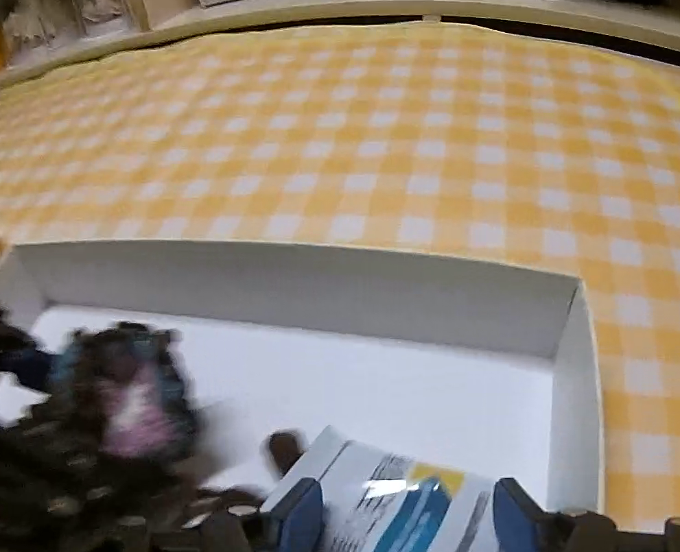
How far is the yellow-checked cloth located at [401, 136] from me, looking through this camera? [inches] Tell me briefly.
13.4 inches, roughly.
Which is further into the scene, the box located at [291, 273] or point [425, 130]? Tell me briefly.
Point [425, 130] is deeper.
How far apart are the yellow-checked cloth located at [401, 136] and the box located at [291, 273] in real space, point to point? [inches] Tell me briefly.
Roughly 6.4 inches in a straight line.
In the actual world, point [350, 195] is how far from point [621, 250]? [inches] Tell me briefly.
Roughly 6.2 inches in a straight line.
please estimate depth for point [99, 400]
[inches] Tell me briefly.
6.6 inches, roughly.
